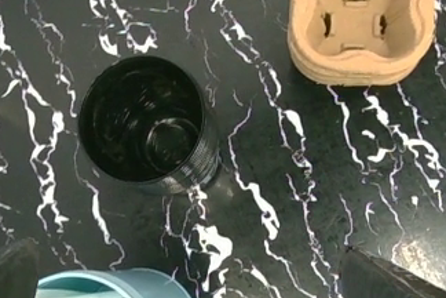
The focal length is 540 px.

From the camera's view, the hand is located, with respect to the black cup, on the right.
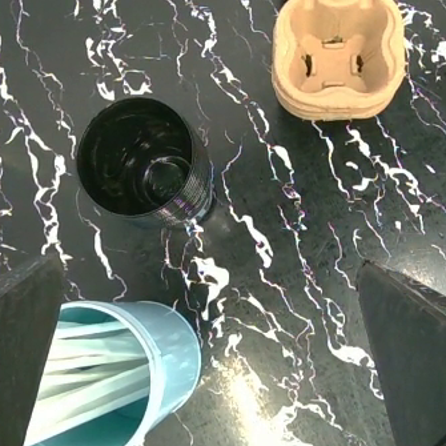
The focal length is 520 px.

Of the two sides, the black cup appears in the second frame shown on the left.
